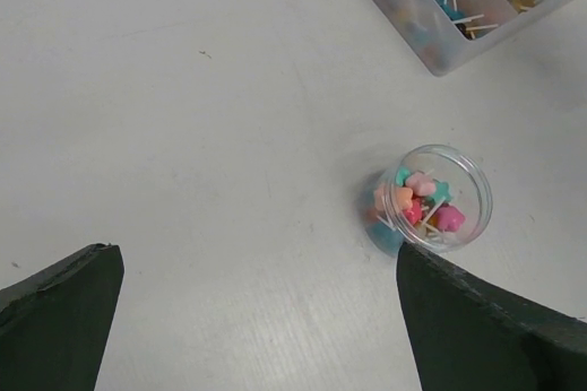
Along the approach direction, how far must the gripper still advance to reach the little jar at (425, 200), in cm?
17.0 centimetres
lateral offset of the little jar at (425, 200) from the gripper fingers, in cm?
13.4 centimetres right
